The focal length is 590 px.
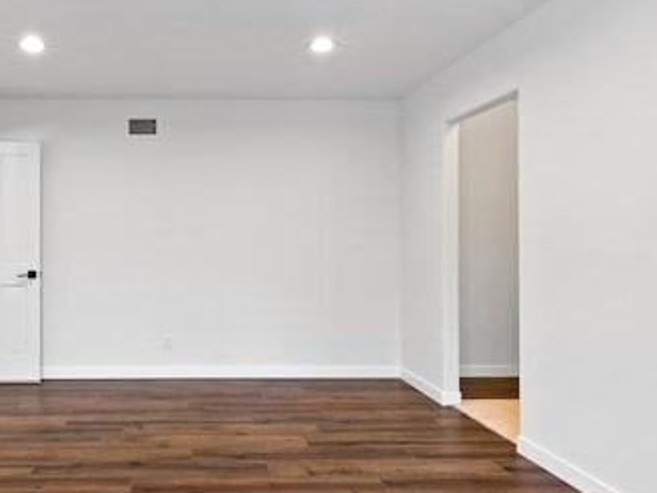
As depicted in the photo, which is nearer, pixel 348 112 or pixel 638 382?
pixel 638 382

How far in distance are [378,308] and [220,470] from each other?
275 centimetres

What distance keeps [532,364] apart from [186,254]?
2.93 metres

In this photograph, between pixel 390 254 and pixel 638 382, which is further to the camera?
pixel 390 254

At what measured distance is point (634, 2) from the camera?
294 cm

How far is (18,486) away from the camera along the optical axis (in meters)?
2.75

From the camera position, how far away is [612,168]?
3.08 meters

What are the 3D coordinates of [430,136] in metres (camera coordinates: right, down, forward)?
(0.78, -0.90, 5.06)

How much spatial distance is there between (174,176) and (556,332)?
130 inches

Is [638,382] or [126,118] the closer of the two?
[638,382]

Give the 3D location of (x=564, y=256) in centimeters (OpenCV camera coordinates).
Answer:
(119, 5, 343)

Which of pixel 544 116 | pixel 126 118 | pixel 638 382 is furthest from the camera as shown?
pixel 126 118

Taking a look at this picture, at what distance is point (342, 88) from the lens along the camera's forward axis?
5.18 m

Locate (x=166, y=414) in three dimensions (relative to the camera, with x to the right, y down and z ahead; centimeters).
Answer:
(-118, 122, 415)

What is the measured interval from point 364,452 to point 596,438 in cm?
118

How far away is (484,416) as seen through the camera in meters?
4.59

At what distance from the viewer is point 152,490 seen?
2.85 meters

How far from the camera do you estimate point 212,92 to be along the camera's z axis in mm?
5064

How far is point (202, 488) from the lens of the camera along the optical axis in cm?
293

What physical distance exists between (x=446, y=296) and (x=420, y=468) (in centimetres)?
166

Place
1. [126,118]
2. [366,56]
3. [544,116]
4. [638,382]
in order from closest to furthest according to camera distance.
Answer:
[638,382] < [544,116] < [366,56] < [126,118]

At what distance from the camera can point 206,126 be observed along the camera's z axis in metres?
5.28

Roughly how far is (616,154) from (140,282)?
12.3ft
